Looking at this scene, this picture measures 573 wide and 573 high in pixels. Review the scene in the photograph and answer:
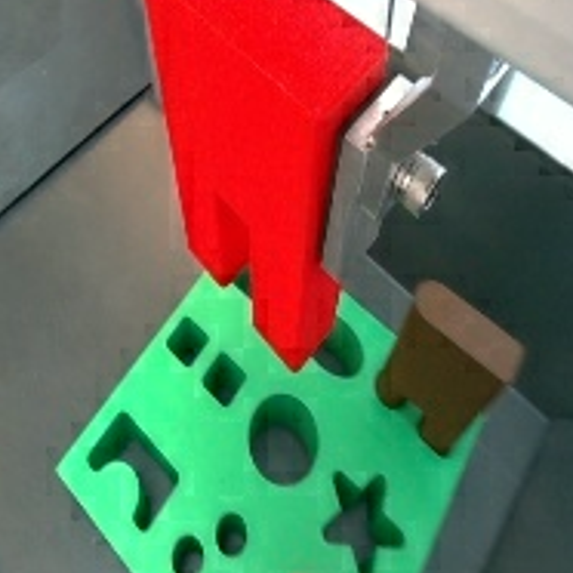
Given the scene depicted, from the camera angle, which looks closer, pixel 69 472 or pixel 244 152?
pixel 244 152

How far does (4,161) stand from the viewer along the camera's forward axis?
1.558 feet

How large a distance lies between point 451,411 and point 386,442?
5.7 cm

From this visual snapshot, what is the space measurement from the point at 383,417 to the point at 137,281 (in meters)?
0.248

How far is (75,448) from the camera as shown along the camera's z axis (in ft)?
1.137

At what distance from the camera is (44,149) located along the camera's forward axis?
1.634 feet

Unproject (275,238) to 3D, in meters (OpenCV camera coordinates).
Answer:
(-0.003, -0.011, 0.140)

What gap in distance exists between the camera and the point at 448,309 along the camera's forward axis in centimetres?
30.2

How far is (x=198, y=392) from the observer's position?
0.373 m

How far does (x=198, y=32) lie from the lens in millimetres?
115

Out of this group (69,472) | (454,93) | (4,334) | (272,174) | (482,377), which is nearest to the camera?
(454,93)

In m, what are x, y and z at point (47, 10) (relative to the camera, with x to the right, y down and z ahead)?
(-0.265, -0.231, 0.496)

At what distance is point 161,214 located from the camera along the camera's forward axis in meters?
0.497

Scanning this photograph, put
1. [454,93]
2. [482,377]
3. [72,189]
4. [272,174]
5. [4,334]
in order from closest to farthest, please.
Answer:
[454,93] → [272,174] → [482,377] → [4,334] → [72,189]

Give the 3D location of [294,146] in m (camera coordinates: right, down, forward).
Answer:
(0.002, -0.024, 0.111)

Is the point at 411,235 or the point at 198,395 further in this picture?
the point at 411,235

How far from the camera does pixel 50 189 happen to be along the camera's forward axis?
49.7 cm

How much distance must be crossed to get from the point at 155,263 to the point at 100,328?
2.84 inches

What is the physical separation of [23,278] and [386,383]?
349 millimetres

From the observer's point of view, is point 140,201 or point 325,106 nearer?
point 325,106

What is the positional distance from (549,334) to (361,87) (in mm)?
364

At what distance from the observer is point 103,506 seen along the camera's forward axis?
0.333 meters

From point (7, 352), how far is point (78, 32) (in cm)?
28.3
